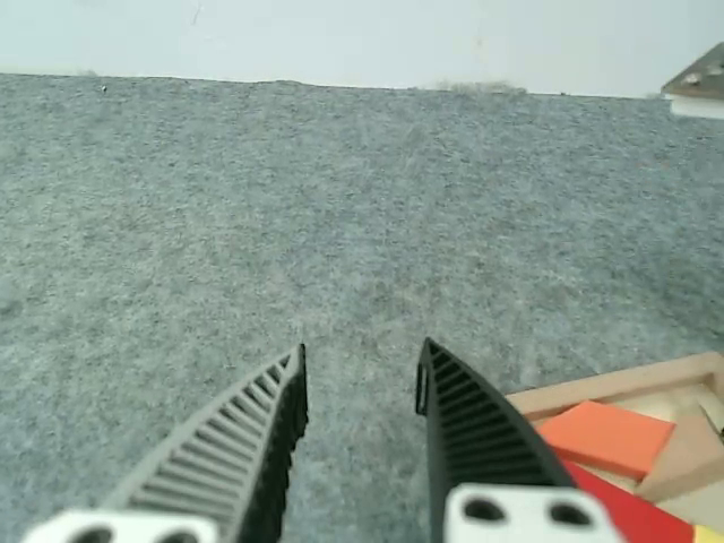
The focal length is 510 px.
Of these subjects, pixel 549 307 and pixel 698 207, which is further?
pixel 698 207

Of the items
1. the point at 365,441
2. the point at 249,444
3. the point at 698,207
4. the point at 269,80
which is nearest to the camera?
the point at 249,444

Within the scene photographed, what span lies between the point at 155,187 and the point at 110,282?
0.070 metres

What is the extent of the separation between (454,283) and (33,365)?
18.1 centimetres

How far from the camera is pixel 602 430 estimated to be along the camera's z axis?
0.186 m

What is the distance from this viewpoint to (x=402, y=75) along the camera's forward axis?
0.379 metres

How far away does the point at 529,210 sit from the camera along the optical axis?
0.923ft

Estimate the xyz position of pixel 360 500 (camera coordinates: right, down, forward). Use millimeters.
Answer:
(0, 76, 172)

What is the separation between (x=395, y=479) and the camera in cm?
17.7

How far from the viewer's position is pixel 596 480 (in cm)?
16.9

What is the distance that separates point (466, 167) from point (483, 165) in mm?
11

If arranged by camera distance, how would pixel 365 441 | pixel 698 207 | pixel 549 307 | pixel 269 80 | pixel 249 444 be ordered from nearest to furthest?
pixel 249 444, pixel 365 441, pixel 549 307, pixel 698 207, pixel 269 80

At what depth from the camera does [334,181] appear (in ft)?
0.960

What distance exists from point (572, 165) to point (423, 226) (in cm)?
11.6

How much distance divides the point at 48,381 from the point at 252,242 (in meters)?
0.105

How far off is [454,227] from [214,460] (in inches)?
8.22

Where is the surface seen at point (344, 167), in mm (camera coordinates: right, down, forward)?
(-9, -63, 302)

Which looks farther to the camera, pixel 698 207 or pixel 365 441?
pixel 698 207

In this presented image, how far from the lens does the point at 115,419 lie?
0.190m

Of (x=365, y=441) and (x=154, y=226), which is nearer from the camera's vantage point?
(x=365, y=441)

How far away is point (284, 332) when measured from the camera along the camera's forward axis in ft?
0.716

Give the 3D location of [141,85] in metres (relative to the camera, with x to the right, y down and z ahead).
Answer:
(-0.152, -0.132, 0.358)

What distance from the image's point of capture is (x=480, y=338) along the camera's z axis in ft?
0.705
